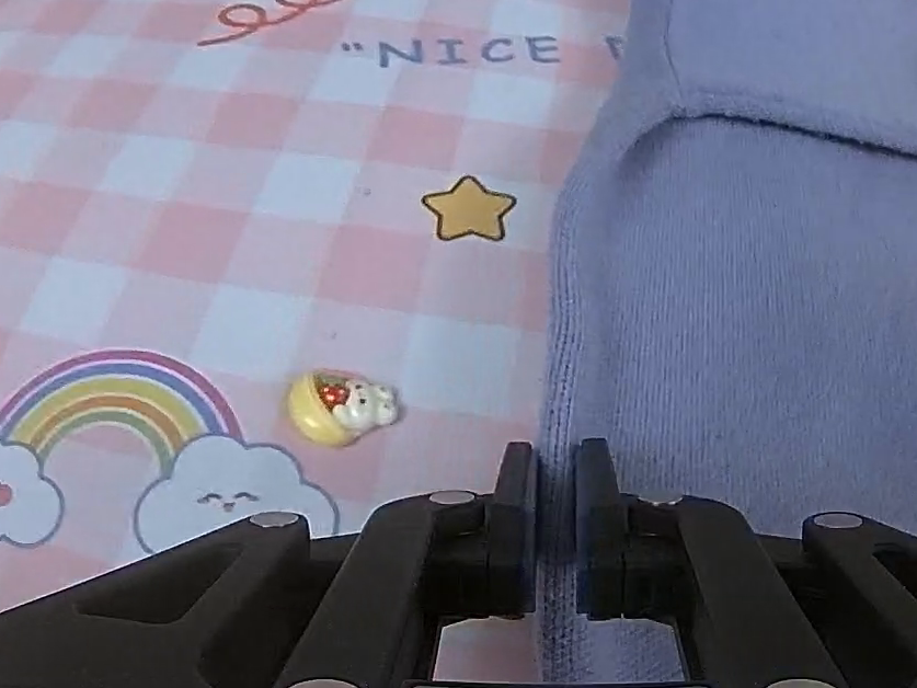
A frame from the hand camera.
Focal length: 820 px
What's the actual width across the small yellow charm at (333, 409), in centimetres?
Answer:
Roughly 1.6 cm.
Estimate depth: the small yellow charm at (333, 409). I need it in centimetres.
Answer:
Its depth is about 17.0 cm.
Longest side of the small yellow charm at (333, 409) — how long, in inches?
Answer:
1.0 in or so.
